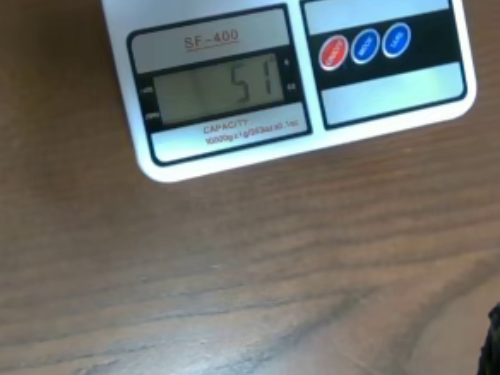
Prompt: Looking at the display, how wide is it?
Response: 1.9 centimetres

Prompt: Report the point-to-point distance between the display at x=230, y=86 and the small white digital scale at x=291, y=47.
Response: 3.1 centimetres

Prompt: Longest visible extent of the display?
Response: 5.0 centimetres

